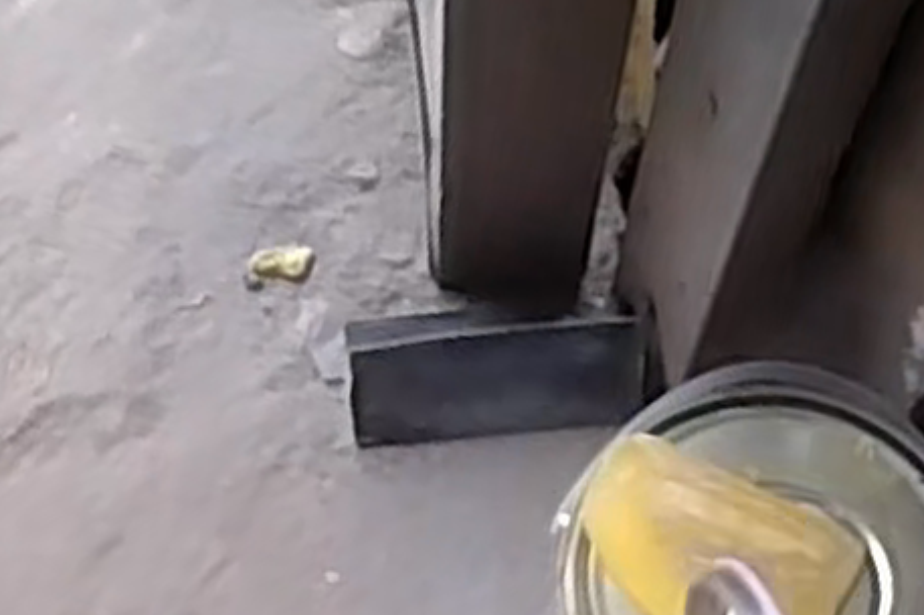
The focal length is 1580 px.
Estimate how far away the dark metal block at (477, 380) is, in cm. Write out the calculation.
Edge pixels: (348, 386), (647, 359)
Physical span ≈ 14.5 cm
Span in the image = √((647 − 348)² + (386 − 359)²) = 300 px
Depth = focal length × physical span / span in the image = 1580 × 14.5 / 300 = 76.4 cm
